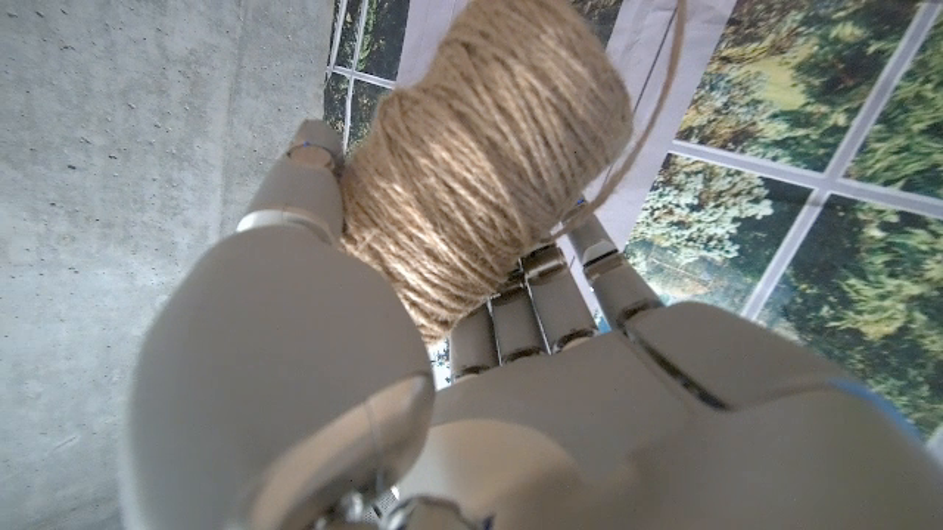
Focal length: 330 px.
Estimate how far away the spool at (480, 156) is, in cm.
9.3
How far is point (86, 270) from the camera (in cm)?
65.7
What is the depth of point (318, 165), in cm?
9.4
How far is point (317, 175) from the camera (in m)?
0.09
